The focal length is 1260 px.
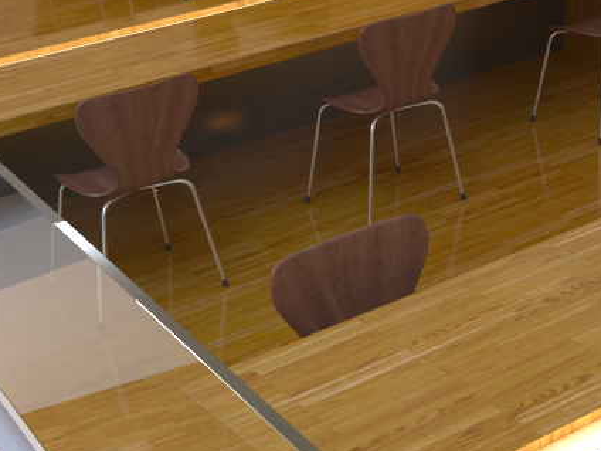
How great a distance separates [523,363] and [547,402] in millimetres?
128

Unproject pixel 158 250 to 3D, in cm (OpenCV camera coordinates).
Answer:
(-47, 8, 418)

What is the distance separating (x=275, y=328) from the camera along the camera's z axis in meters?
3.63

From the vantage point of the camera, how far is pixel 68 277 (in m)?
2.49

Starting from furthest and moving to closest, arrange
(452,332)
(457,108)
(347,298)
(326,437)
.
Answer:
(457,108), (347,298), (452,332), (326,437)

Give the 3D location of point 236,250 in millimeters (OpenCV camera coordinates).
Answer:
(-212, 82, 4131)

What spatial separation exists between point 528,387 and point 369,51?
202cm

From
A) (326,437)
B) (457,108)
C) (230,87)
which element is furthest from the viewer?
(457,108)

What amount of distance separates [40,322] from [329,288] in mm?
710

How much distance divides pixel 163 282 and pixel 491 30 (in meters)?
2.33

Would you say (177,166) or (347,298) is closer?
(347,298)

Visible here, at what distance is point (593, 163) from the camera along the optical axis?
4589 millimetres

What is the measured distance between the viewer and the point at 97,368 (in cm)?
249

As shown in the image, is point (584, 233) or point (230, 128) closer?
point (584, 233)

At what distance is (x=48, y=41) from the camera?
4.35 m

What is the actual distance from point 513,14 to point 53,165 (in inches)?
88.8

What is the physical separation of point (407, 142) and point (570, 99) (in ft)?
2.59

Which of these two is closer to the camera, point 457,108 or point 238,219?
point 238,219

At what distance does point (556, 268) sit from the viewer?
2515 millimetres

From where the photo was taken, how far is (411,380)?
2166 mm

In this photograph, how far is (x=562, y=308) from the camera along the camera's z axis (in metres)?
2.36

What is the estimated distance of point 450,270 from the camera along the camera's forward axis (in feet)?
12.8

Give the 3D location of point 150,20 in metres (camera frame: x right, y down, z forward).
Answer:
(-0.53, -0.73, 4.51)
